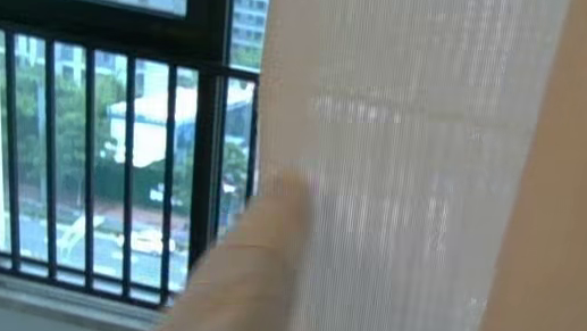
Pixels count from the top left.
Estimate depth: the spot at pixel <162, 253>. 2.35 meters
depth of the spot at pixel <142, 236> 2.36 meters
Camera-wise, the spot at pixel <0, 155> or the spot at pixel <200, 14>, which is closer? the spot at pixel <200, 14>
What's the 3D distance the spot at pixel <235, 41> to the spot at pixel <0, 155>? 0.84 meters
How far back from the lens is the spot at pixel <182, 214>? 2.29 meters
